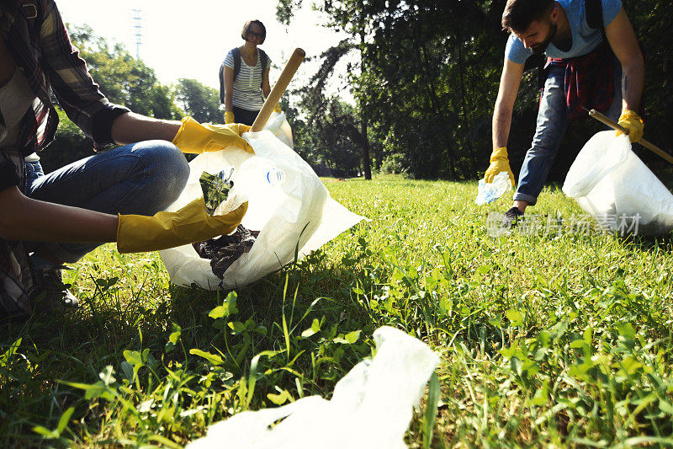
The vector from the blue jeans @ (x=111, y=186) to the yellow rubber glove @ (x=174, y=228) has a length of 25 cm.
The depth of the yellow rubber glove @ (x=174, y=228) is 97 cm.
